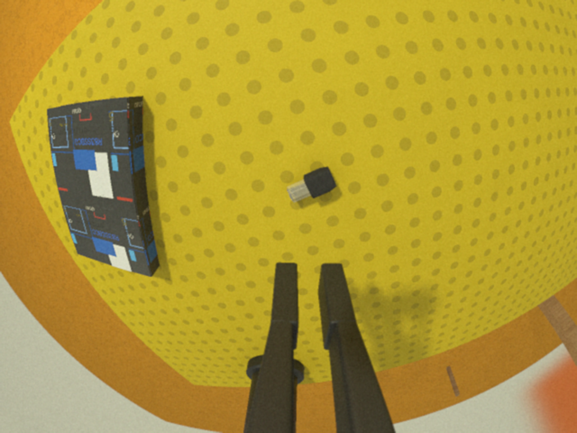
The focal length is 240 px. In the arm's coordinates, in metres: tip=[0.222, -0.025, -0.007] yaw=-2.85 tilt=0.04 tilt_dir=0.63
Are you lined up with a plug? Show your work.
Plug: pixel (312, 185)
Spot straight below the gripper: (305, 199)
Gap right in the picture: about 0.004 m
Gap up in the picture: about 0.018 m
Picture right, in the arm's axes = (cos(yaw), sin(yaw)) = (cos(-2.85), sin(-2.85)) = (-0.958, -0.287)
Picture up, in the arm's axes = (-sin(yaw), cos(yaw)) = (0.287, -0.958)
Move = gap right * picture right + gap up * picture up = 0.004 * (-0.958, -0.287) + 0.018 * (0.287, -0.958) = (0.001, -0.018) m
Target = tip + move = (0.222, -0.025) + (0.001, -0.018) = (0.223, -0.043) m
Distance to move = sqrt(0.001^2 + (-0.018)^2) = 0.018 m
Lined up (within 0.02 m)? 0.018 < 0.02, so yes
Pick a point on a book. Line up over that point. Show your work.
Book: pixel (105, 180)
Spot straight below the gripper: (305, 199)
Gap right in the picture: about -0.177 m
Gap up in the picture: about 0.023 m
Picture right, in the arm's axes = (cos(yaw), sin(yaw)) = (cos(-2.85), sin(-2.85)) = (-0.958, -0.287)
Picture up, in the arm's axes = (-sin(yaw), cos(yaw)) = (0.287, -0.958)
Move = gap right * picture right + gap up * picture up = -0.177 * (-0.958, -0.287) + 0.023 * (0.287, -0.958) = (0.176, 0.029) m
Target = tip + move = (0.222, -0.025) + (0.176, 0.029) = (0.398, 0.004) m
Distance to move = sqrt(0.176^2 + 0.029^2) = 0.178 m
Lined up to begin with (within 0.02 m)? 0.178 >= 0.02, so no
